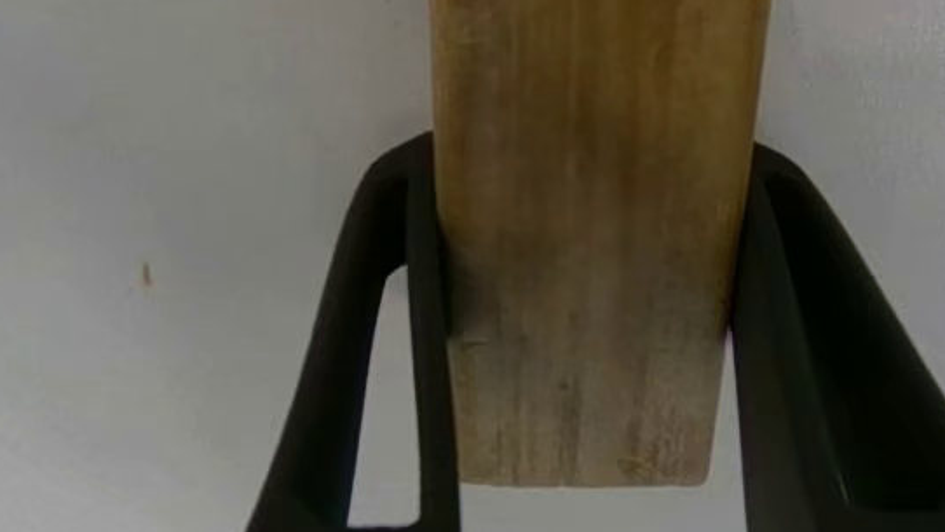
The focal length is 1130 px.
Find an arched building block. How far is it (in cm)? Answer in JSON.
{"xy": [597, 173], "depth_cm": 10.1}
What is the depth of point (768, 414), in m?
0.093
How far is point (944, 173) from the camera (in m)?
0.138
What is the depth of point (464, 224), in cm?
10.4
